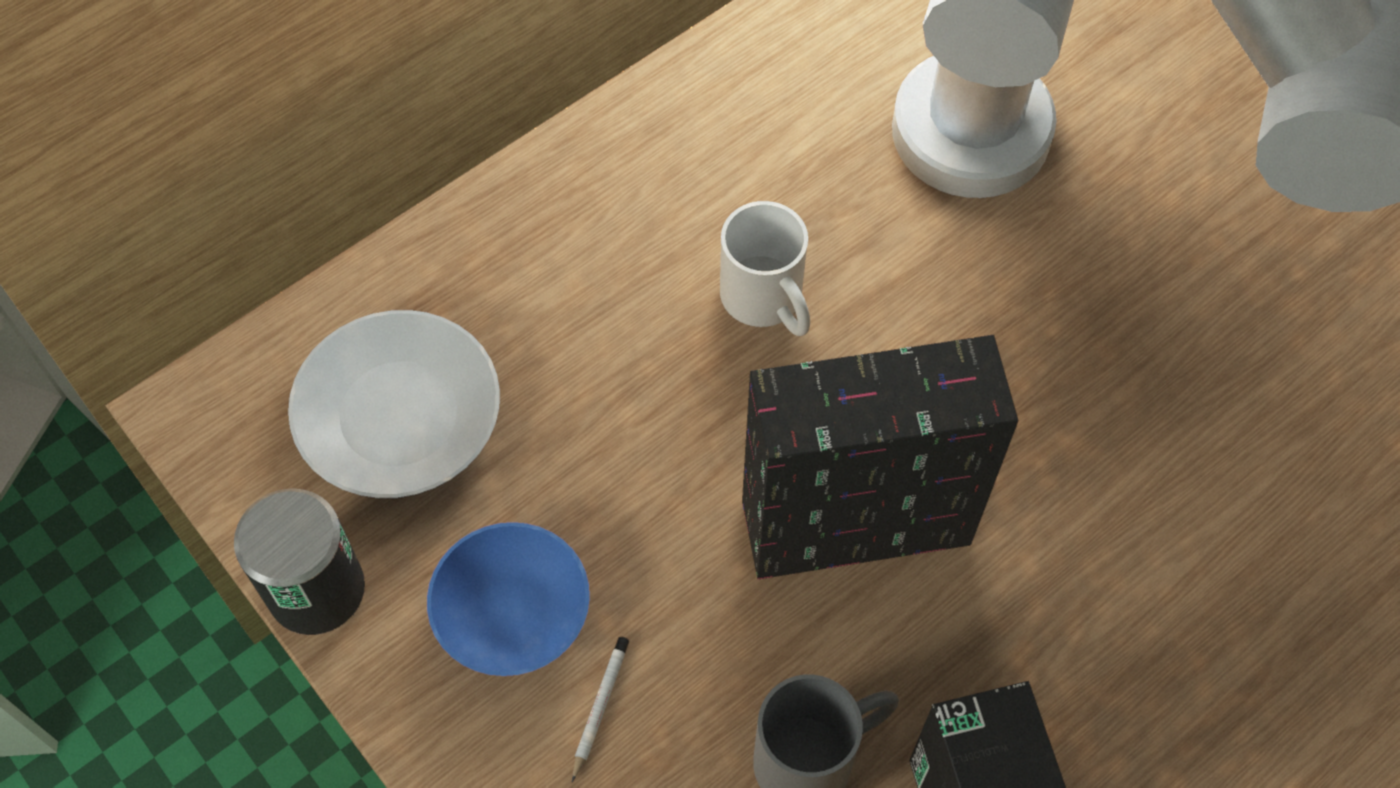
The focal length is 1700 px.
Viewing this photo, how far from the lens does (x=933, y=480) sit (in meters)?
1.177

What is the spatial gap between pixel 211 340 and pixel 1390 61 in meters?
0.904

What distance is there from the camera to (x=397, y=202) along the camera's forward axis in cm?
165.5

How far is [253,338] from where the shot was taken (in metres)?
1.386

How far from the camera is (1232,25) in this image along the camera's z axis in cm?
109.7

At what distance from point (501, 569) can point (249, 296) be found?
475 millimetres

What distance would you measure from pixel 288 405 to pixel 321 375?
37mm

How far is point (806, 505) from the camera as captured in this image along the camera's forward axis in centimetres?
117.8

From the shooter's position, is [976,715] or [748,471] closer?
[976,715]

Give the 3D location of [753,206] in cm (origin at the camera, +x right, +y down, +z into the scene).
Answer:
(4.2, -14.9, 134.9)

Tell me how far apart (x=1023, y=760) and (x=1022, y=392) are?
36.8 cm

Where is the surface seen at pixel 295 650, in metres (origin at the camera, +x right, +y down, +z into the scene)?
(-0.301, 0.191, 1.265)

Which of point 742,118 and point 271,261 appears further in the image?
point 271,261

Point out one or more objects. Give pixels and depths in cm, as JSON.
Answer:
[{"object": "can", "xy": [300, 561], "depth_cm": 118.0}, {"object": "box", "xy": [873, 454], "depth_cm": 112.0}]

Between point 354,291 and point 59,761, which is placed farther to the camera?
point 59,761

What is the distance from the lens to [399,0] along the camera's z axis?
144.0 cm

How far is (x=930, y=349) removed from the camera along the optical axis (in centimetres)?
113.5

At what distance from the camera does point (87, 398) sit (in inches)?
61.09
